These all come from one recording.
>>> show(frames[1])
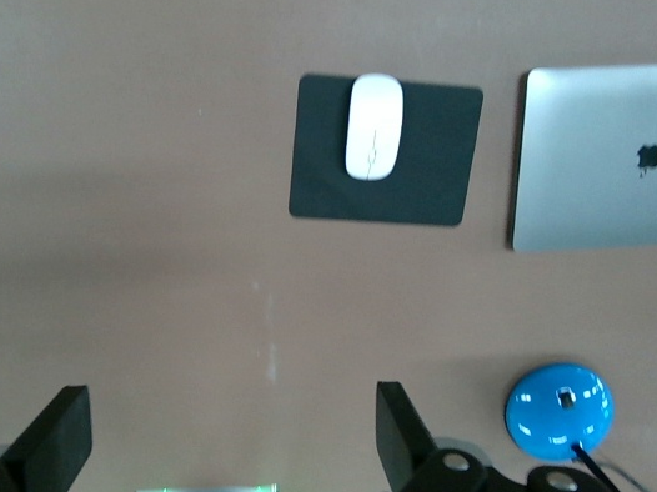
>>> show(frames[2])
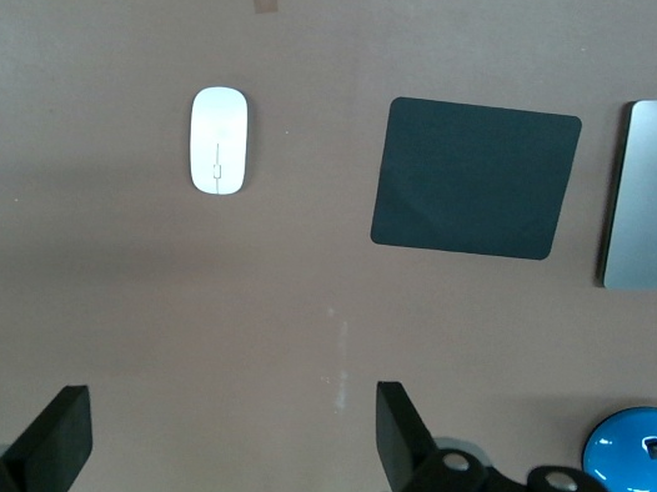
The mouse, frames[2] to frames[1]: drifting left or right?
right

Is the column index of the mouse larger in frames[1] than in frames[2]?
yes

